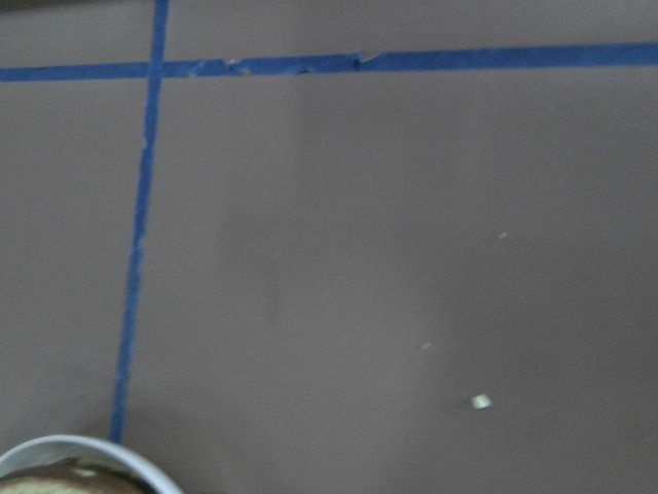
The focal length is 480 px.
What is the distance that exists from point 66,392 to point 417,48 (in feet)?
0.976

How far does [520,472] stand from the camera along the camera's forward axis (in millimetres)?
222

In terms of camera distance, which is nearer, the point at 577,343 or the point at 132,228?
the point at 577,343

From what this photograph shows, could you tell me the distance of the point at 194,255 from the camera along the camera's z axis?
0.279 metres

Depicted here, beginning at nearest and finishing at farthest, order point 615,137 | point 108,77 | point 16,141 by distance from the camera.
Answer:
point 615,137, point 108,77, point 16,141

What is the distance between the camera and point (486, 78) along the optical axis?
229 mm

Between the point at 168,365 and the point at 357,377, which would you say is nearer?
the point at 357,377

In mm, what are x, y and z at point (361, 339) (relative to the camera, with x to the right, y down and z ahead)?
(16, 49, 247)

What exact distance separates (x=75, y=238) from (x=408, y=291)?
0.217m

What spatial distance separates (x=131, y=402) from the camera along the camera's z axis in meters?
0.291

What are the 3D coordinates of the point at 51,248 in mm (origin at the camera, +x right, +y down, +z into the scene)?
(-184, 2, 314)

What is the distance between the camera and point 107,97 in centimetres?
30.2

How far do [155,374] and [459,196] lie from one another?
0.203m

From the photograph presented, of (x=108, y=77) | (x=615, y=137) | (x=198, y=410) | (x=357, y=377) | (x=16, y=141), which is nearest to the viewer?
(x=615, y=137)

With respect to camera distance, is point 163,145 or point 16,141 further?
point 16,141

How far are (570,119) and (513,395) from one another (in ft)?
0.428

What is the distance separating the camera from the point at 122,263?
295 mm

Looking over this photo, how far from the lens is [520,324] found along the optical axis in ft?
0.732

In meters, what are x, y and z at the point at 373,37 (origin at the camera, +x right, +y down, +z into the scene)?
(0.023, -0.108, 0.247)

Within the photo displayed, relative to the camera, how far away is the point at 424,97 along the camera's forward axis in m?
0.239

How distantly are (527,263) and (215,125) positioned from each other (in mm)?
186

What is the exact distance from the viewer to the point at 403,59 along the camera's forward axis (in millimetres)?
242

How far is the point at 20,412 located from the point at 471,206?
1.048 feet
